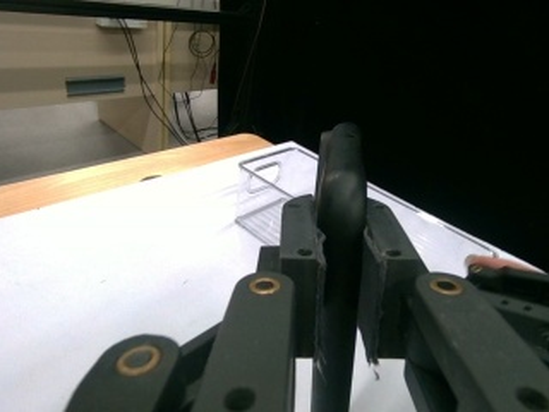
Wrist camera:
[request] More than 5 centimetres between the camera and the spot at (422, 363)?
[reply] yes
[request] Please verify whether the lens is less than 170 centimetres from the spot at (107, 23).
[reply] yes
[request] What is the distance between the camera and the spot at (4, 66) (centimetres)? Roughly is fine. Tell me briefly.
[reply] In this image, the depth of the spot at (4, 66) is roughly 120 centimetres.
